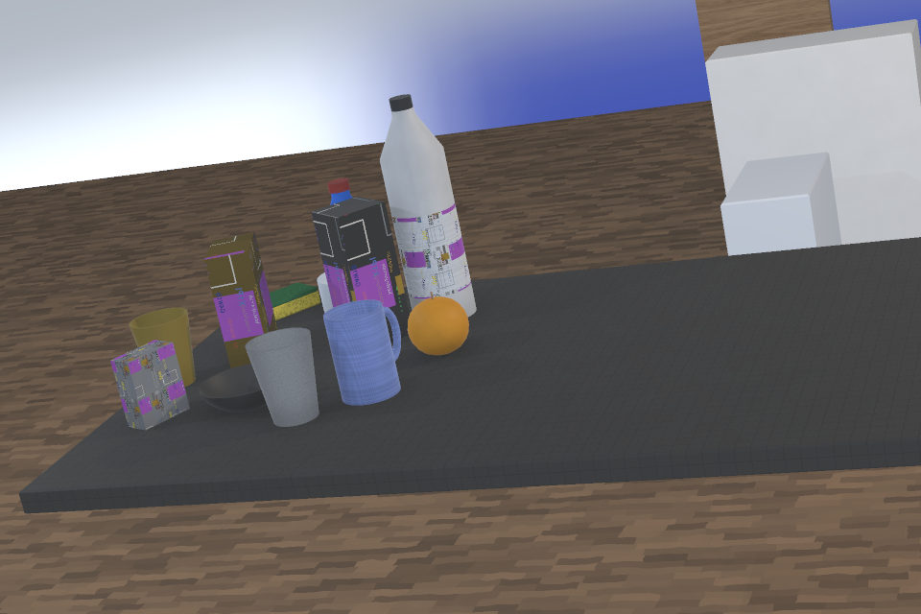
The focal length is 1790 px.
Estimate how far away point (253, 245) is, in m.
2.450
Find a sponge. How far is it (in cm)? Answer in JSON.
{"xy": [294, 299], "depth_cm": 263.8}
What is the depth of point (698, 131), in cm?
634.2
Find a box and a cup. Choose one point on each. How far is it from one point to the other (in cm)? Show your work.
Box: at (150, 385), depth ≈ 226.8 cm
Cup: at (286, 374), depth ≈ 214.9 cm
Gap in the image plane ≈ 18.5 cm
Depth gap = 226.8 − 214.9 = 11.9 cm
Distance = √(gap in the image plane² + depth gap²) = √(18.5² + 11.9²) = 22.0 cm
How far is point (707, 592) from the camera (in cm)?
304.7
